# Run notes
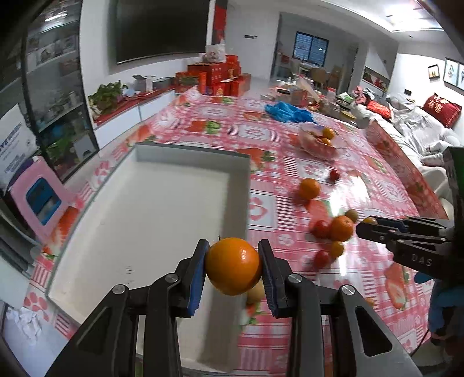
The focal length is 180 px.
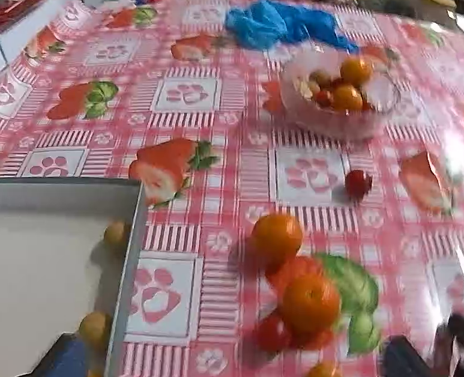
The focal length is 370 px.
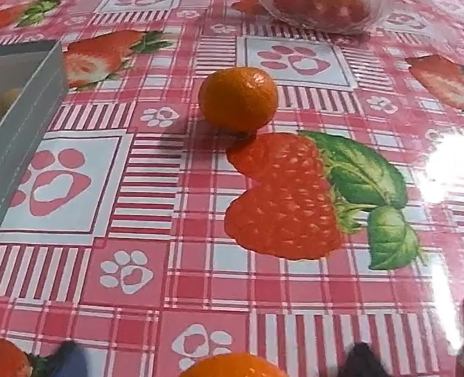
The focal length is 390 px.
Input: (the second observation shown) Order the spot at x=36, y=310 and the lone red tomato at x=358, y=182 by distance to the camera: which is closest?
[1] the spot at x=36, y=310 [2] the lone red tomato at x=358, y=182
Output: 1
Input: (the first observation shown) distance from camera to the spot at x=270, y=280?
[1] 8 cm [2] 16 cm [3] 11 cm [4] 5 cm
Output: 1
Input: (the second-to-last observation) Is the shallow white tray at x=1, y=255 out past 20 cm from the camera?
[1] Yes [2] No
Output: 1
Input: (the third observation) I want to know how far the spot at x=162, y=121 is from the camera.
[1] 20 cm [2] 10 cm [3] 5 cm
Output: 1
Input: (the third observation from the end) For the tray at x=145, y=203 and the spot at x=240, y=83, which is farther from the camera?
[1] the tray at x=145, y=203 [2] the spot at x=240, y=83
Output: 2
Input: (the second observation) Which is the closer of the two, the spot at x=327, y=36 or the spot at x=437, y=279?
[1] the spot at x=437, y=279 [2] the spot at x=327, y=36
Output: 1
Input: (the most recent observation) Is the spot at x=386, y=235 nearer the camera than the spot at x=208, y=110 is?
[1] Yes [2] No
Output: 1
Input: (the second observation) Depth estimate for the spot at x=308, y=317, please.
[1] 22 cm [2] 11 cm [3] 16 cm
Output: 1
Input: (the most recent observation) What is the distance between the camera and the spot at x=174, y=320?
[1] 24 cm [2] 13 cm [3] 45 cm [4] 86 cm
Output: 2
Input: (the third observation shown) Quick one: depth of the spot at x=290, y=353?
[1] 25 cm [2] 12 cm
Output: 2
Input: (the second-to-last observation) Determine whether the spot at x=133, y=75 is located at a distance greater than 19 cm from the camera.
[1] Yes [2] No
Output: 1
